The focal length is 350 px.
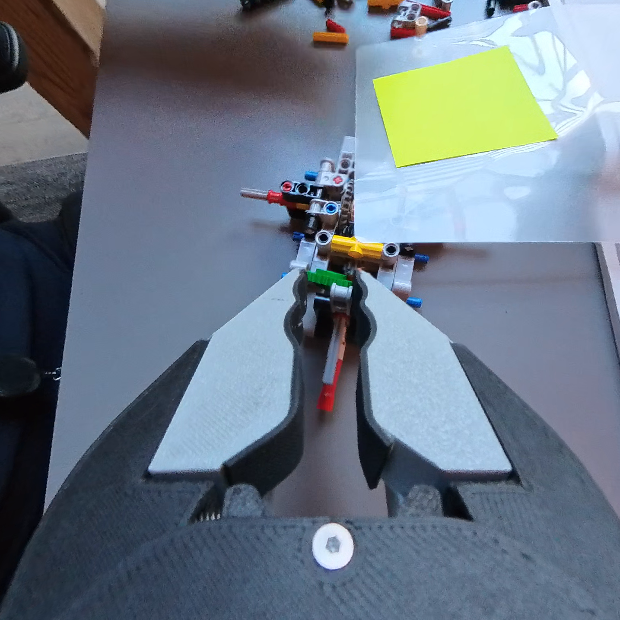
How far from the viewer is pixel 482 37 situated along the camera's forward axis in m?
0.204

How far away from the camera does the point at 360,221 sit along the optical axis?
17.1cm

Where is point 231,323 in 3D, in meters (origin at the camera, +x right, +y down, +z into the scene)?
(-0.022, 0.004, 0.105)

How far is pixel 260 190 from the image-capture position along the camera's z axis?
18.8 centimetres

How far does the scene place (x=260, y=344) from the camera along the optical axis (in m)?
0.095

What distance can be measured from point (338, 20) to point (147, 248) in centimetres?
19.7

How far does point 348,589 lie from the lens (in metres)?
0.046

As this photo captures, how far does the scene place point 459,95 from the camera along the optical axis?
19.0 cm

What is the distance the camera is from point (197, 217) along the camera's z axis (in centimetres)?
21.1

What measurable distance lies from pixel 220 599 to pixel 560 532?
0.169 feet

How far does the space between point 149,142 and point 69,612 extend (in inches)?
9.72

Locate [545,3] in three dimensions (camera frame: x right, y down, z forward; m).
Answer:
(0.143, -0.185, 0.200)

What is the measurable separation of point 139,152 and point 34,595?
0.239m

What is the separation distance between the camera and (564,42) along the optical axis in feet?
0.597

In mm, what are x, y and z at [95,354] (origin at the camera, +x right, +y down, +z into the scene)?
(-116, 24, 199)

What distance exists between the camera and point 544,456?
0.209 ft
